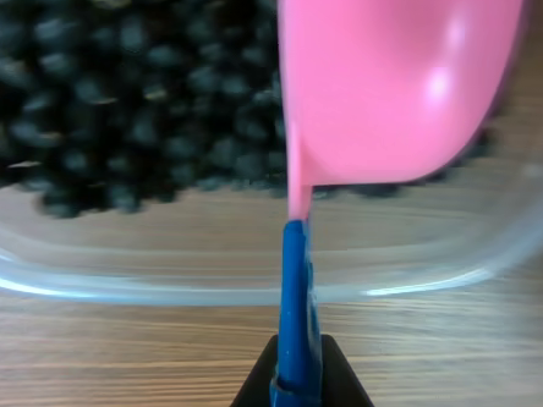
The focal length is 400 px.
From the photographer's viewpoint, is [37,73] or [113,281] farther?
[113,281]

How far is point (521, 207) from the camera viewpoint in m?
0.173

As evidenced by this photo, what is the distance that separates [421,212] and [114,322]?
15.2cm

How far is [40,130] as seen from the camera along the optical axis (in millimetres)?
99

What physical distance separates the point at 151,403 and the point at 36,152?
169 millimetres

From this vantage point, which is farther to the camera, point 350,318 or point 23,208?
point 350,318

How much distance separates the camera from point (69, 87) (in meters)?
0.100

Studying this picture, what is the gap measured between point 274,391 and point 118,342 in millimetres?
158

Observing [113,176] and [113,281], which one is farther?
[113,281]

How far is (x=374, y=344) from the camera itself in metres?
0.206

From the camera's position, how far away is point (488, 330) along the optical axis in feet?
0.674

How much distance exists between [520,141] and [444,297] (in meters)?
0.084

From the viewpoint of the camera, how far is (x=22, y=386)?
209 mm

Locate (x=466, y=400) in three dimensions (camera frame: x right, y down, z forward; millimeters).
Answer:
(119, 121, 230)

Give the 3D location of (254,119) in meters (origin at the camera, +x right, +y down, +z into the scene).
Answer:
(-0.005, -0.025, 0.118)

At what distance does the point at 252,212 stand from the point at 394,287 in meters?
0.081

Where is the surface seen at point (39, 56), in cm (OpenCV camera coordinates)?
(-5.3, -3.4, 9.6)

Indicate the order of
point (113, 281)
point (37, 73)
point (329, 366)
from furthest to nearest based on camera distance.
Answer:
point (113, 281) → point (37, 73) → point (329, 366)

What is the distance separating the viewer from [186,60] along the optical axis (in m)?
0.107

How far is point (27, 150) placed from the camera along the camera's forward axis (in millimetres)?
101

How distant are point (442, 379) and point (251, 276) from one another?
133 mm

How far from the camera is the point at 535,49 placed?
142mm

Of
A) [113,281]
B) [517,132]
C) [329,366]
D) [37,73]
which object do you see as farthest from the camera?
[113,281]
